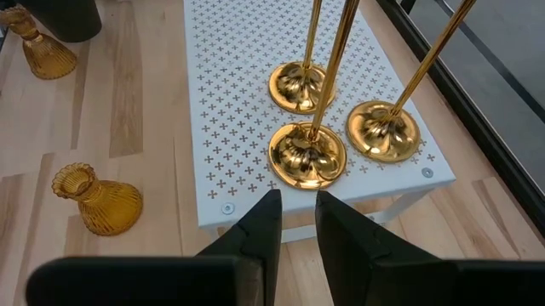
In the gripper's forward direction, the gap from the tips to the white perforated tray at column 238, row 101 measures 6.5 in.
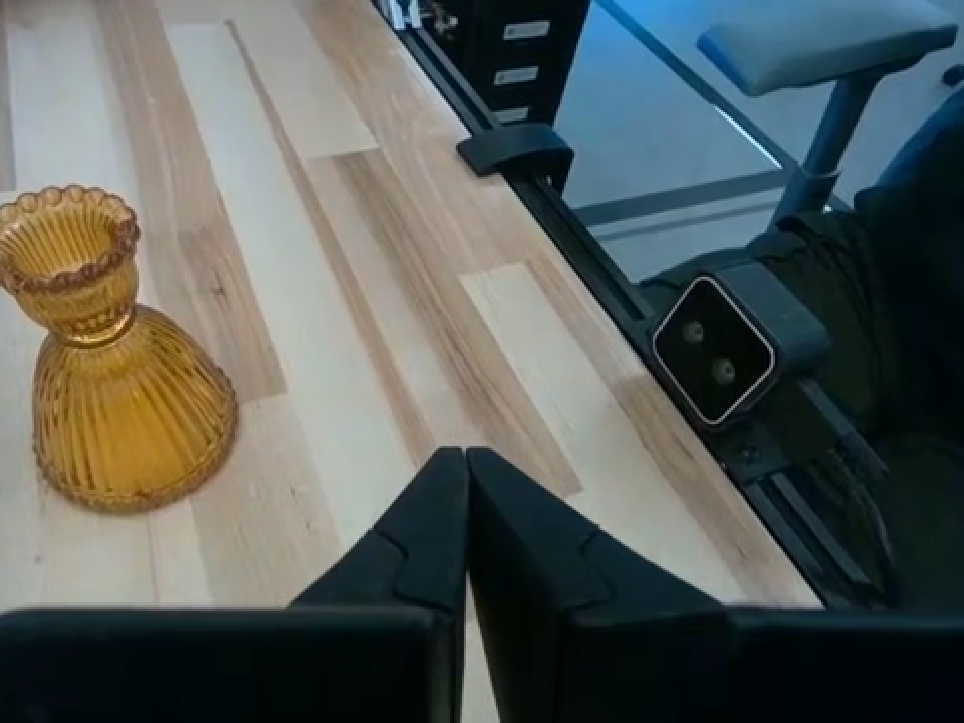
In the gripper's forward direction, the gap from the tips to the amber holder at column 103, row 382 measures 3.7 in.
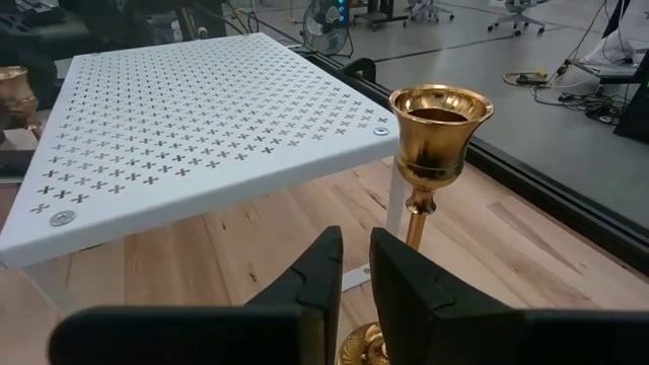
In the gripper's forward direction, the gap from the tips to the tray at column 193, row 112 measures 5.4 in.
